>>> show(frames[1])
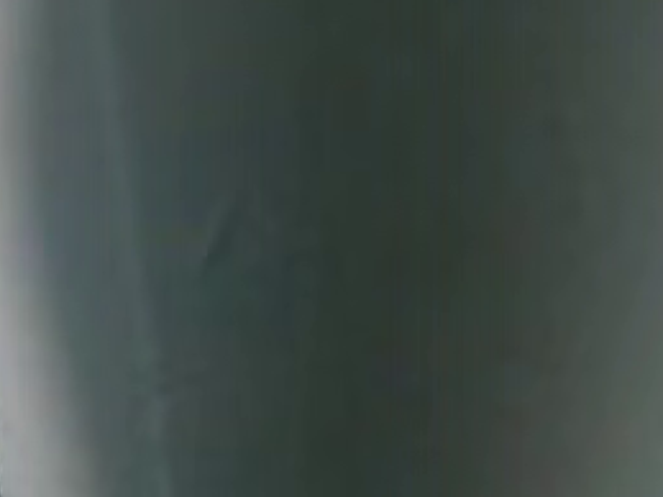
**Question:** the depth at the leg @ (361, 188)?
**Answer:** Around 48 millimetres.

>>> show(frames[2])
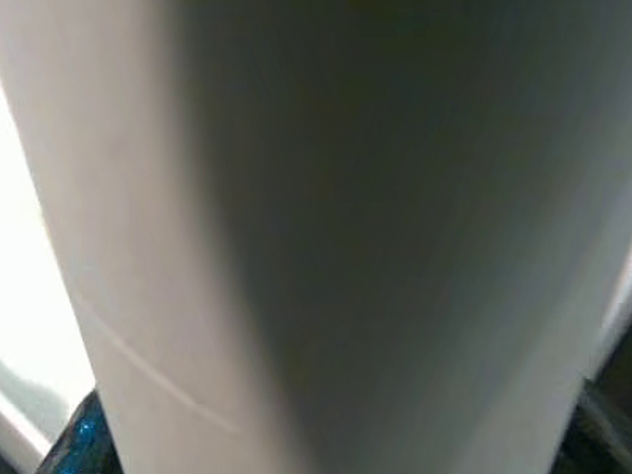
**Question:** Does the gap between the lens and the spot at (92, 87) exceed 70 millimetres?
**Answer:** No.

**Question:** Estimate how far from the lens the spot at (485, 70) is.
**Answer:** Looks like 44 millimetres.

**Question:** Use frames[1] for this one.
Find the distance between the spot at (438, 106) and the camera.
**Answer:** The camera is 46 millimetres from the spot at (438, 106).

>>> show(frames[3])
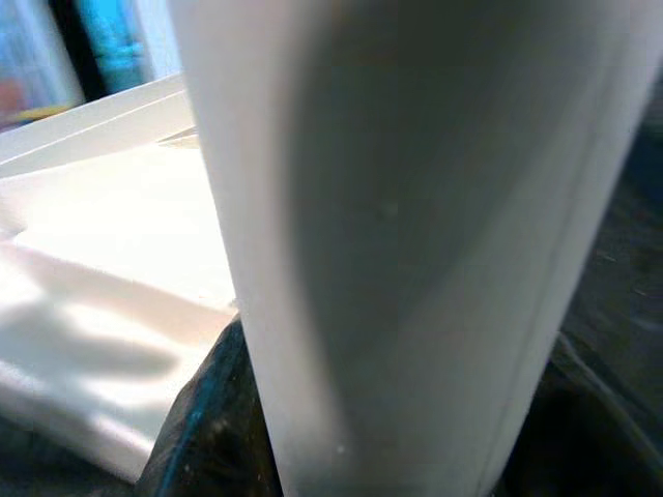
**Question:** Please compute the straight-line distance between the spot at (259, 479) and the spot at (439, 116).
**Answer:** Straight line: 53 millimetres.

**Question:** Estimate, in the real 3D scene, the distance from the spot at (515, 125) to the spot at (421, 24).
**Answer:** About 15 millimetres, straight-line.

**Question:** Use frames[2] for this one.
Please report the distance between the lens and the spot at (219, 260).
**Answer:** That's 49 millimetres.

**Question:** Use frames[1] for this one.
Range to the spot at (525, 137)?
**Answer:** I'd say 48 millimetres.

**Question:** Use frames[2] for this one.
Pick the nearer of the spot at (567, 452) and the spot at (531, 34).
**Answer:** The spot at (531, 34) is the nearer one.

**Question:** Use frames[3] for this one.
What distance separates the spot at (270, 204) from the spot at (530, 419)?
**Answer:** Approximately 49 millimetres.

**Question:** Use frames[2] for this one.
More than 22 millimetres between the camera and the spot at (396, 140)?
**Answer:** Yes.

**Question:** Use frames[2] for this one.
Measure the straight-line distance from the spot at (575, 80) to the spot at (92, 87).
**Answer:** Straight line: 34 millimetres.

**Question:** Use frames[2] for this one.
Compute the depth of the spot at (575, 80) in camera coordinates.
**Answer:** Depth: 47 millimetres.

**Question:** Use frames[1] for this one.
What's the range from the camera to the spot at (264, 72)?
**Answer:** Depth: 45 millimetres.

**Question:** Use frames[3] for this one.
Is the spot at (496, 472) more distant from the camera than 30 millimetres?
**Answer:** Yes.

